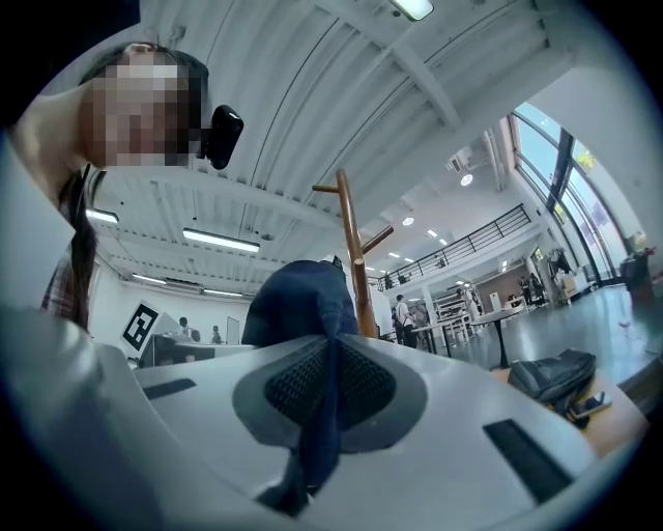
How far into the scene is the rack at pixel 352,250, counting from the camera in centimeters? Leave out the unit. 34
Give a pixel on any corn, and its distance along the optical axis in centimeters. Not in the image
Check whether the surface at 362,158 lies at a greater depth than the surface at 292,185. No
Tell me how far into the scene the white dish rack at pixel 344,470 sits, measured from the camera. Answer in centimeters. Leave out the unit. Can't see any white dish rack
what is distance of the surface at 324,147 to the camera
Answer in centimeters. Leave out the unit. 142
